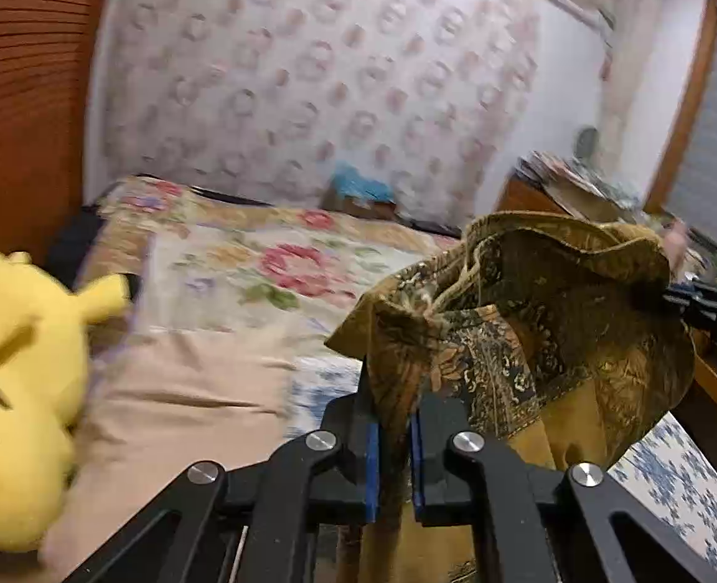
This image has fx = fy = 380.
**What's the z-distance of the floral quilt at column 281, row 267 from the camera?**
About 40.5 in

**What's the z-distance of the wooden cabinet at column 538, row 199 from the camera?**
About 72.6 in

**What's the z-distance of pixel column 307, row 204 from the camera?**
About 78.2 in

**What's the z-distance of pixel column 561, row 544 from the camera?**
About 2.4 in

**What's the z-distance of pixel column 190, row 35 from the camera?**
About 55.1 in

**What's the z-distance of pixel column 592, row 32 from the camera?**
About 62.7 in

